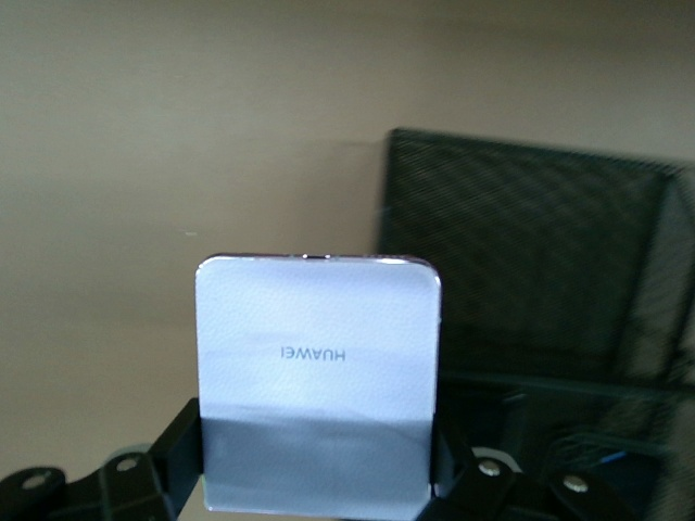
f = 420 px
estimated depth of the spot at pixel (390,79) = 14 inches
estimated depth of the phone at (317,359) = 6 inches
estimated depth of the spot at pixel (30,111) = 14 inches
